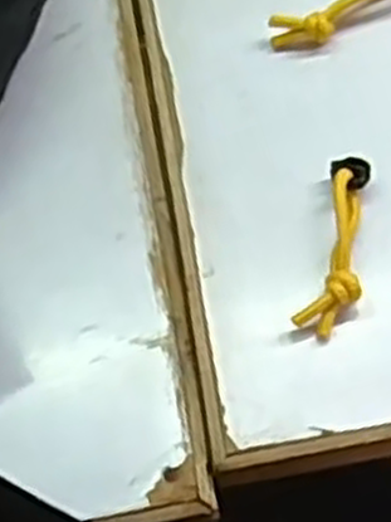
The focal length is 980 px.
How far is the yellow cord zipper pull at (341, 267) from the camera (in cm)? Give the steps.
Endpoints: (364, 160), (318, 339)
Real size ≈ 5.9 cm
Apparent size = √((364 − 318)² + (339 − 160)²) = 185 px
Depth = focal length × real size / apparent size = 980 × 5.9 / 185 = 31.3 cm
